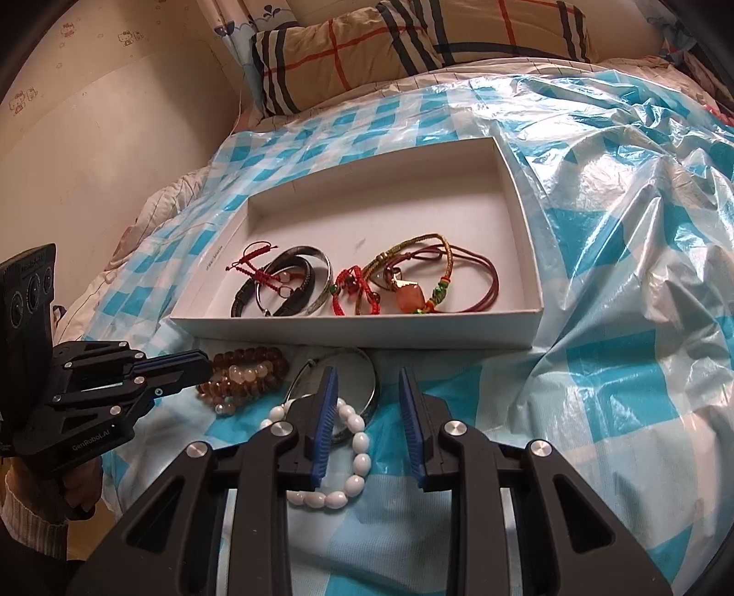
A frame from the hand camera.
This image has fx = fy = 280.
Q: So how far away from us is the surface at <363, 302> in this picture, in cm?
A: Approx. 18.8 centimetres.
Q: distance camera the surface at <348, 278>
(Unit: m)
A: Approx. 0.200 metres.
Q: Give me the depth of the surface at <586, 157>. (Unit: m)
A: Approx. 0.167 metres.
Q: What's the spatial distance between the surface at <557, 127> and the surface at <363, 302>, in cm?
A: Approx. 29.7 centimetres.
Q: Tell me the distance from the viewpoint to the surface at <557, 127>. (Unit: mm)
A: Approx. 216 millimetres.
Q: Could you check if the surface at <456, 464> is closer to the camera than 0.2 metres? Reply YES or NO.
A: YES.
